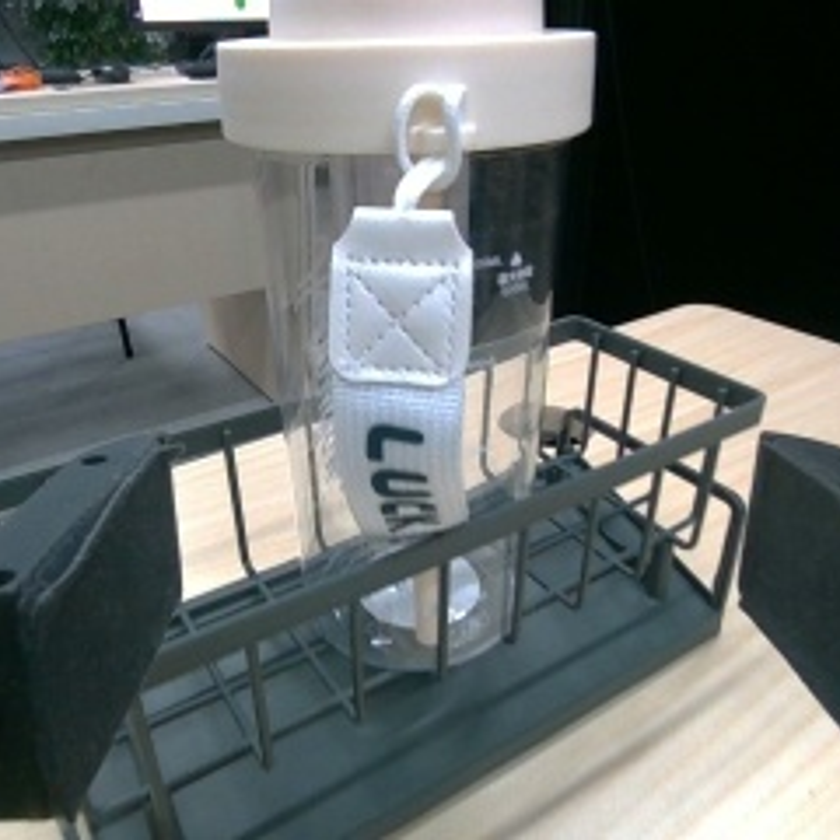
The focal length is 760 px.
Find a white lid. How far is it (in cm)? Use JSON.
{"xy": [313, 82], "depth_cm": 14.5}
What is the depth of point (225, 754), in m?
0.229
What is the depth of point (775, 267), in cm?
96.3
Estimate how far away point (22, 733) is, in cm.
6.7
